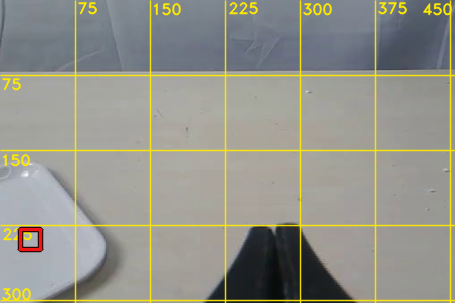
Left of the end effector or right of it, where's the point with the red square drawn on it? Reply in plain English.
Pretty sure it's left.
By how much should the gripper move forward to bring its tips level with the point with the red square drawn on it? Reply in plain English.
About 9 inches, forward only.
